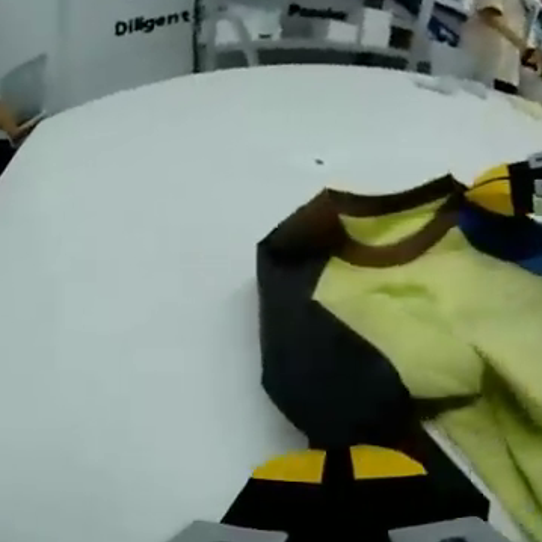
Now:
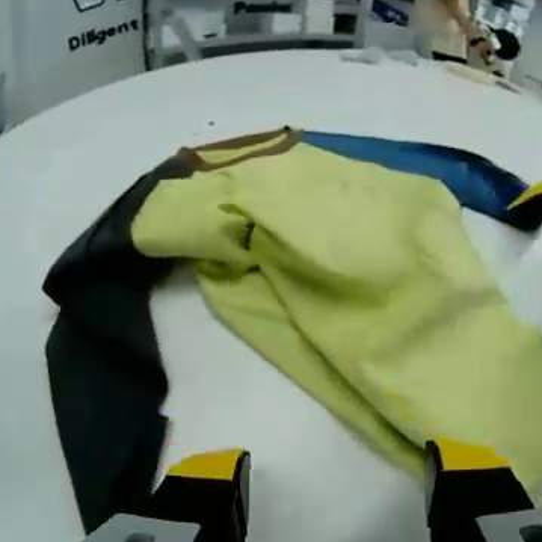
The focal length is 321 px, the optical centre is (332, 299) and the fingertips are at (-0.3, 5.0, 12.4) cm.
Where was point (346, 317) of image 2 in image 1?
out of view
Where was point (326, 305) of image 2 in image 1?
[531, 435]
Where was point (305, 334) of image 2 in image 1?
[516, 460]
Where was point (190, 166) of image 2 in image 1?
[335, 241]
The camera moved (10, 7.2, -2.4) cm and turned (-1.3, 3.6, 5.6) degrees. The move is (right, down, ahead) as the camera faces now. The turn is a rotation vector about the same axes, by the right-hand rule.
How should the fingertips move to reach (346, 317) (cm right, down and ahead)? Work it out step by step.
In image 1: out of view, so can't triangulate
Estimated depth: about 17.9 cm
Right of the camera = (x - centre x) * depth / focal length = (346 - 332) * 17.9 / 321 = 0.8 cm
Down from the camera = (y - centre y) * depth / focal length = (317 - 299) * 17.9 / 321 = 1.0 cm
From the fingertips = (right, down, depth) - fingertips = (0.8, 1.0, 17.9) - (-0.3, 5.0, 12.4) = (1.1, -4.0, 5.5) cm
Between the fingers? no
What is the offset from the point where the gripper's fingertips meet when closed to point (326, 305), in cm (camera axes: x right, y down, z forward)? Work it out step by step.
In image 1: (531, 435)
Lens distortion: too large to triangulate
Estimated depth: about 18.1 cm
Right of the camera = (x - centre x) * depth / focal length = (326 - 332) * 18.1 / 321 = -0.3 cm
Down from the camera = (y - centre y) * depth / focal length = (305 - 299) * 18.1 / 321 = 0.3 cm
From the fingertips = (right, down, depth) - fingertips = (-0.3, 0.3, 18.1) - (-0.3, 5.0, 12.4) = (0.0, -4.7, 5.7) cm
Between the fingers? no
